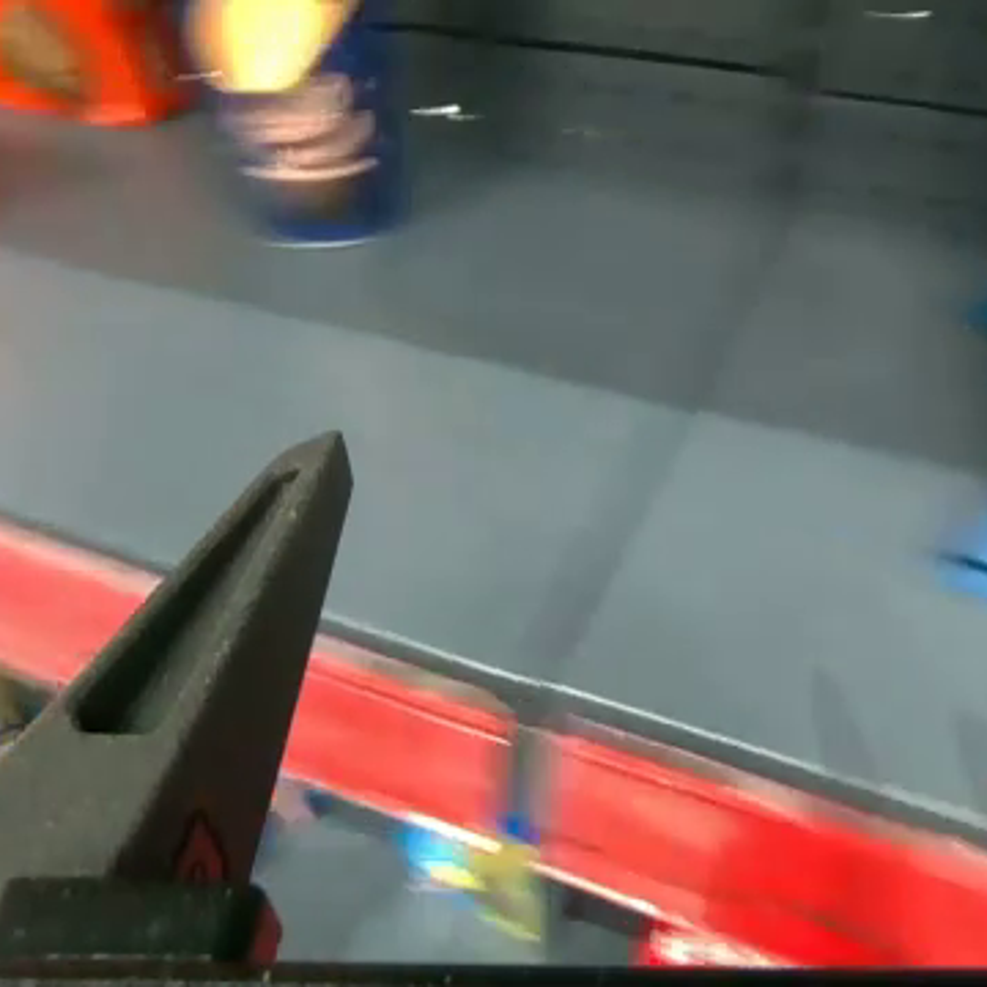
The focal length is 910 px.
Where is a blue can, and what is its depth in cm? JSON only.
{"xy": [289, 53], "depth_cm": 35.2}
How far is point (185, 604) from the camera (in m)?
0.094
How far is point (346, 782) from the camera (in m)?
0.277
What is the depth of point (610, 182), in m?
0.457
